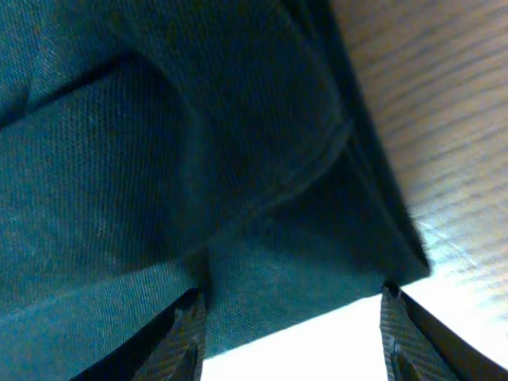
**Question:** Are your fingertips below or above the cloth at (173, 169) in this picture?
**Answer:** Below.

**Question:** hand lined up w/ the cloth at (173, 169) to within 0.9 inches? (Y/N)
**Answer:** N.

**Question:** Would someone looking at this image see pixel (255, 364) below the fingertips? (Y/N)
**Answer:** Y.

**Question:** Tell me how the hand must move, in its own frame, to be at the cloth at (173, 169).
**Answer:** 1.2 inches to the left, then 1.5 inches up, then 0.4 inches forward.

